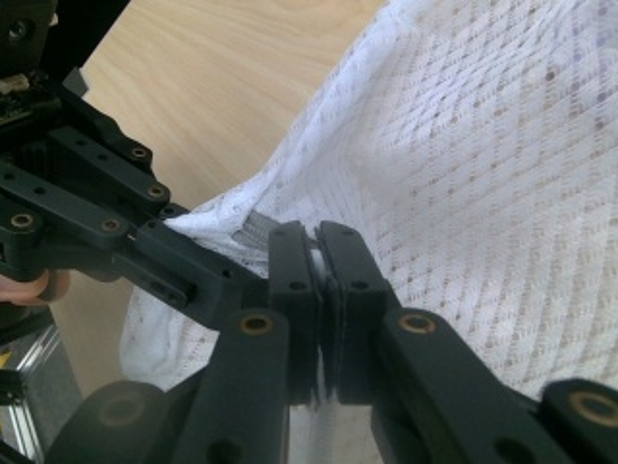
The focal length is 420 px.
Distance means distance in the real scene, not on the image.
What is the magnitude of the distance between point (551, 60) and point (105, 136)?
0.523 feet

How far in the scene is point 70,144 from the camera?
136 mm

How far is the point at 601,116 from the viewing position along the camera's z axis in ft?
0.461

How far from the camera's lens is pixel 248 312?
72mm

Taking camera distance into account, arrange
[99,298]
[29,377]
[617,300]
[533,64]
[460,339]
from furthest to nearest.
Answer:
1. [29,377]
2. [99,298]
3. [533,64]
4. [617,300]
5. [460,339]

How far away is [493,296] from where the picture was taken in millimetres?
142

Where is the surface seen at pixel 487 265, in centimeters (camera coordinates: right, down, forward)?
(5.9, 1.1, 14.5)

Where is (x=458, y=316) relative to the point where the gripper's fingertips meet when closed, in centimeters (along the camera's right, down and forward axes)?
(5.0, 2.2, 3.2)

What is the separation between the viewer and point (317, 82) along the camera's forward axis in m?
0.218

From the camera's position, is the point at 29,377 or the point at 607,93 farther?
the point at 29,377

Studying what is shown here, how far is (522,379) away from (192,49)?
27.1 cm

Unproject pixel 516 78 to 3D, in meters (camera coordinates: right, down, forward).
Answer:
(0.073, -0.055, 0.155)

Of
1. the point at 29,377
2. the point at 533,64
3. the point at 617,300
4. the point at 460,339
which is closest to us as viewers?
the point at 460,339

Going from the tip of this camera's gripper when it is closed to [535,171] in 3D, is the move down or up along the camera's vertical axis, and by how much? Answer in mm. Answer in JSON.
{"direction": "up", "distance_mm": 27}

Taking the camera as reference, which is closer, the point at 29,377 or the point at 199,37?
the point at 199,37

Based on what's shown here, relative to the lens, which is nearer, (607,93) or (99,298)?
(607,93)

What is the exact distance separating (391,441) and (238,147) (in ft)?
0.610

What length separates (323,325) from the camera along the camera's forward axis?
0.085 meters

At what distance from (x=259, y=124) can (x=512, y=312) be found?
6.02 inches

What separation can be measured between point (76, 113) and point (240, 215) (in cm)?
8.4

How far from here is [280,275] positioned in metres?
0.081

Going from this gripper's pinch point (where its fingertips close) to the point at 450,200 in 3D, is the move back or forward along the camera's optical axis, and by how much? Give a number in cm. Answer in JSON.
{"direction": "forward", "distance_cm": 4.3}

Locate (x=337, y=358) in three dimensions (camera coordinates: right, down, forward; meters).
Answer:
(0.005, 0.024, 0.080)

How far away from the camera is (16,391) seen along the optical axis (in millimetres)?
1257

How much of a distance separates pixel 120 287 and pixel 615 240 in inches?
9.07

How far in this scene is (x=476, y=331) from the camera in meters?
0.140

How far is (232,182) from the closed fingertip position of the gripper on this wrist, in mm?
123
